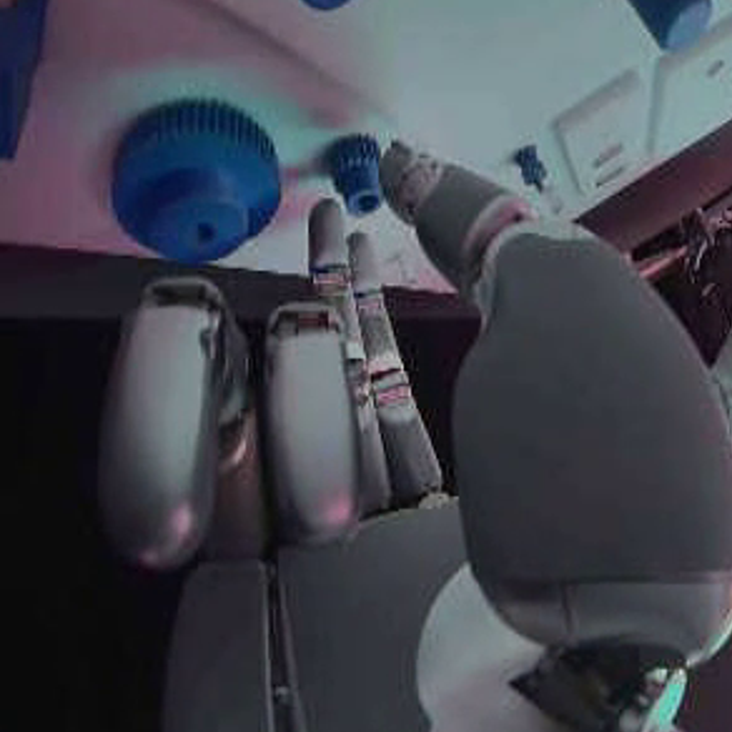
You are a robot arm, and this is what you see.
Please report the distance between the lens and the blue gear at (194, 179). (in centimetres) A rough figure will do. About 10 centimetres.
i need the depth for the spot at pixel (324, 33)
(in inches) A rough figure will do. About 3 inches.
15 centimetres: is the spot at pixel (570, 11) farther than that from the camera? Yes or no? No.
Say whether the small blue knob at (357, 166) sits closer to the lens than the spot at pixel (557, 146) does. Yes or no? Yes.
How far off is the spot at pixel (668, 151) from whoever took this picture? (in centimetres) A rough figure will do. About 18 centimetres.
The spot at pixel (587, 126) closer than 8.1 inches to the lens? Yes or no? Yes.
